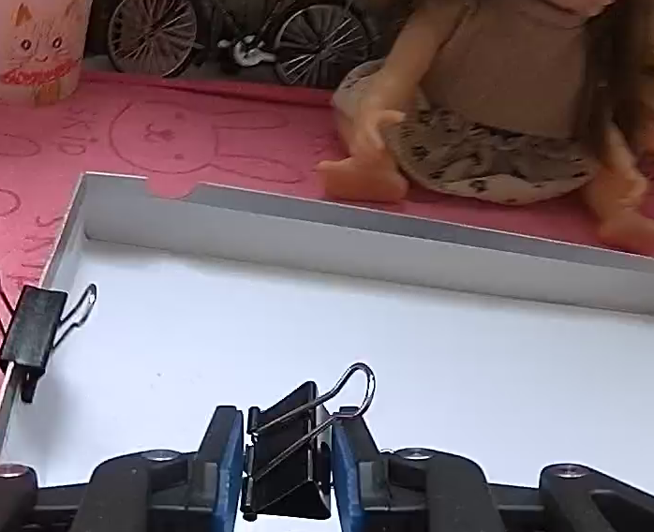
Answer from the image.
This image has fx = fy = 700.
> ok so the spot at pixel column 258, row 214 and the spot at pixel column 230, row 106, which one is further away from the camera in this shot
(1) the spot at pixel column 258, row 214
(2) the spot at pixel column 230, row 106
(2)
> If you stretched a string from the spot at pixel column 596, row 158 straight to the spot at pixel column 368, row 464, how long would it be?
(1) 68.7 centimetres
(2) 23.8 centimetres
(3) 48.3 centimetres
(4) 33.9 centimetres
(4)
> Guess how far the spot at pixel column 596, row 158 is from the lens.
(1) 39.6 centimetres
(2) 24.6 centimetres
(1)
